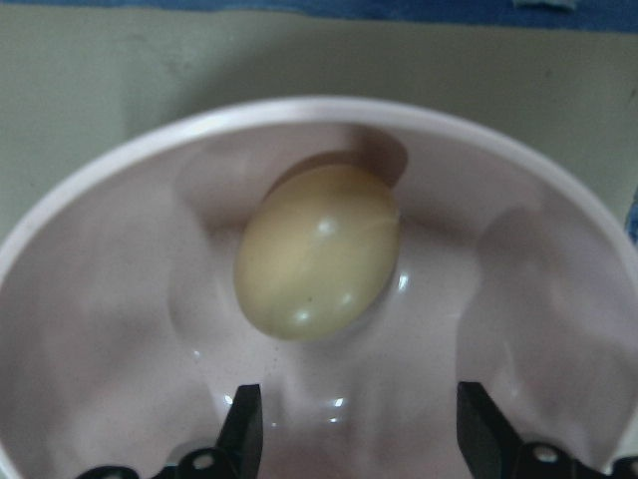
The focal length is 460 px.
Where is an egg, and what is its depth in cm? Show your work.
Position in the image: (315, 259)
Edges: (262, 330), (372, 175)
Apparent size = √((372 - 262)² + (330 - 175)²) = 190 px
True size ≈ 5.5 cm
Distance from the camera = focal length · true size / apparent size = 460 · 5.5 / 190 = 13.3 cm
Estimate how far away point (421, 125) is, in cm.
7.4
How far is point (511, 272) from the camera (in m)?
0.132
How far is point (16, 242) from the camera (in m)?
0.079
